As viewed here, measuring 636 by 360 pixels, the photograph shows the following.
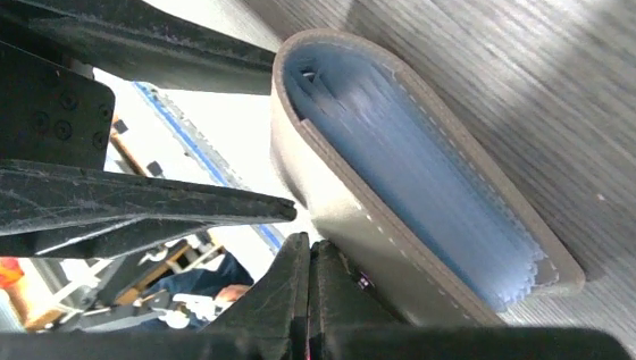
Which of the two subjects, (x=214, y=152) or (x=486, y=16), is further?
(x=214, y=152)

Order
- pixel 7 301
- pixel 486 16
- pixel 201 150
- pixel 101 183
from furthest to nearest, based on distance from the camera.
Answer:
pixel 7 301 → pixel 201 150 → pixel 101 183 → pixel 486 16

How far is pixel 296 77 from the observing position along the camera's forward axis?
105 mm

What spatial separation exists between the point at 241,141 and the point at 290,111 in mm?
175

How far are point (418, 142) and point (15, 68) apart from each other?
0.121m

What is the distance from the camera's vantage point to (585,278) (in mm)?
97

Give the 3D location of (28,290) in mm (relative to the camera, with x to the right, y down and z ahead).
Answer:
(-1997, 762, 3369)

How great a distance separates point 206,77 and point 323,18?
0.149 ft

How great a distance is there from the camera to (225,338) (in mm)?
36

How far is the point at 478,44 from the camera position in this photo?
8.2 cm

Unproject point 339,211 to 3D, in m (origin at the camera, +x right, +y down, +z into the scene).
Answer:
(0.005, 0.007, 0.108)

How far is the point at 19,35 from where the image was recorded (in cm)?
13.9

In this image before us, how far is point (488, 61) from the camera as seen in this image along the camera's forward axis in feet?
0.270

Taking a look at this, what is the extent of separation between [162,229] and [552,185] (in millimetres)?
115

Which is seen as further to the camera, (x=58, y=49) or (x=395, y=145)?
(x=58, y=49)

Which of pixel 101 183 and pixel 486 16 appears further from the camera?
pixel 101 183

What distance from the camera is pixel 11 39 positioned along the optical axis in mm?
144

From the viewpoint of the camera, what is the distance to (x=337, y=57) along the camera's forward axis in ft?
0.343

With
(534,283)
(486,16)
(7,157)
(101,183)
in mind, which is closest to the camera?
(486,16)

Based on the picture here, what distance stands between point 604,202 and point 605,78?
2.4 cm

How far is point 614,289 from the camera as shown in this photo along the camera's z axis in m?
0.093

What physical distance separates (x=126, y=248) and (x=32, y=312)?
3795mm

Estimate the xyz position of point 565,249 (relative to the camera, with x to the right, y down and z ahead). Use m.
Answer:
(0.049, 0.014, 0.096)
